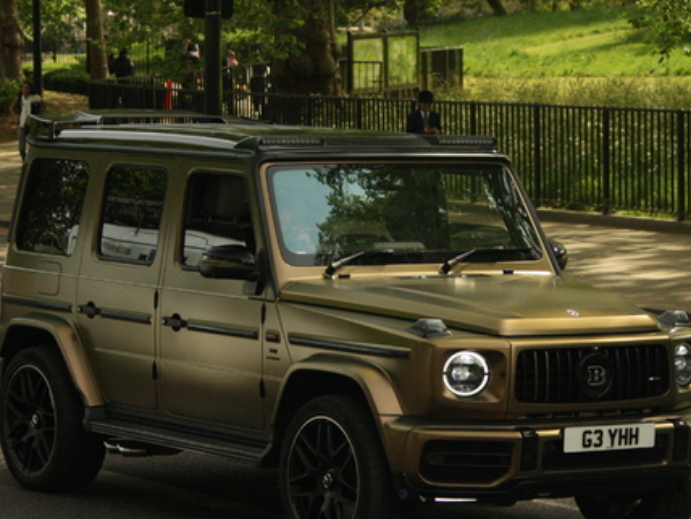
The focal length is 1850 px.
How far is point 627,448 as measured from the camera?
7.57 metres

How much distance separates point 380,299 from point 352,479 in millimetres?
767

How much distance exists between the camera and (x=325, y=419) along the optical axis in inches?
303

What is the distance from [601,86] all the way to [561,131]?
293 inches

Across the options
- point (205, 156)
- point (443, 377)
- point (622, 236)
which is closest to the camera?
point (443, 377)

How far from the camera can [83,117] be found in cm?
1016

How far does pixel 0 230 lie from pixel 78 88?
32050 mm

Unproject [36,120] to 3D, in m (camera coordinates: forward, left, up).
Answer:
(10.48, 1.75, 0.79)

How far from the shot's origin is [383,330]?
24.8 feet

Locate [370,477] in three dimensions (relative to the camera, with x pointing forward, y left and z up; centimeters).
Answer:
(744, -10, -88)

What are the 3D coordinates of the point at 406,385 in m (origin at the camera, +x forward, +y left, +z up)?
(7.43, -0.24, -0.51)

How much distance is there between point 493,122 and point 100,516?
61.7ft

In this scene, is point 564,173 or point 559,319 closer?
point 559,319

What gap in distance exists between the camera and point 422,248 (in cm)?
856

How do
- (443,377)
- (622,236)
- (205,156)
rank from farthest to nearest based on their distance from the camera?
1. (622,236)
2. (205,156)
3. (443,377)

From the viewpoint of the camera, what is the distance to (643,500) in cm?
837

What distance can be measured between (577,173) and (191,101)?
9257 mm

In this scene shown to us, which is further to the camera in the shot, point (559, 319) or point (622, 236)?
point (622, 236)

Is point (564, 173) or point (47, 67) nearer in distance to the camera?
point (564, 173)

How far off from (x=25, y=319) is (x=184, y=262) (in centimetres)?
120

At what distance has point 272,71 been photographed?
3428 centimetres

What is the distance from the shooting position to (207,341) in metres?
8.50

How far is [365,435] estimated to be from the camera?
7490 mm
